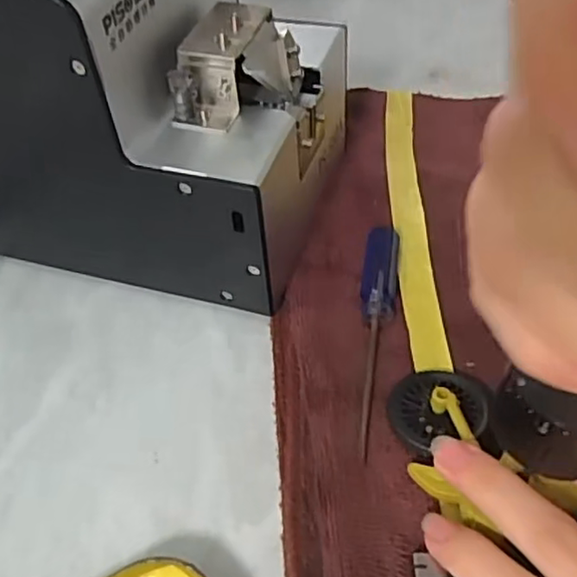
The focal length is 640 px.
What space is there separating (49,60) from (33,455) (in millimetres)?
151

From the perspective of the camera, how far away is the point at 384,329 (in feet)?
0.919

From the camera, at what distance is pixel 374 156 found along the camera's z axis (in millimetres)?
359

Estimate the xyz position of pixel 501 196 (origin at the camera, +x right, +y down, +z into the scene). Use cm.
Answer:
(3.6, -1.5, 10.9)

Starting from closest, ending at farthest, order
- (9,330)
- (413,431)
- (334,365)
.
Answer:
(413,431), (334,365), (9,330)

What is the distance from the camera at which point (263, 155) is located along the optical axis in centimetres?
25.2

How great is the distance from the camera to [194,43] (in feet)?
0.862

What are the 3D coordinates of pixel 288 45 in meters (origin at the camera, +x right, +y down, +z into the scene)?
(0.000, -0.106, 0.284)

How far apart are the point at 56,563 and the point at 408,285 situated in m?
0.182

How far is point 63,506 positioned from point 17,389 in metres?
0.062

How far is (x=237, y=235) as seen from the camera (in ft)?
0.850

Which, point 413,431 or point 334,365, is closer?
point 413,431

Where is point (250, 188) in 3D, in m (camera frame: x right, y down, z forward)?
(-0.014, -0.037, 0.241)

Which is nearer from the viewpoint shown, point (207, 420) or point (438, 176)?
point (207, 420)

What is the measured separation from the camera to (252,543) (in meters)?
0.229

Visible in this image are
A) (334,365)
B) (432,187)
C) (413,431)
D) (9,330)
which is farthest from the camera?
(432,187)

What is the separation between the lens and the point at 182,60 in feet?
0.854

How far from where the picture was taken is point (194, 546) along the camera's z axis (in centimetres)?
22.9

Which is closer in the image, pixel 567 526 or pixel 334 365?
pixel 567 526

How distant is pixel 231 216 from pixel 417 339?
0.093 m

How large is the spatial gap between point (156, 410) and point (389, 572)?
4.50 inches

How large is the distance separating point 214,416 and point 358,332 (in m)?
0.072

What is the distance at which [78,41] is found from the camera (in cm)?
21.7
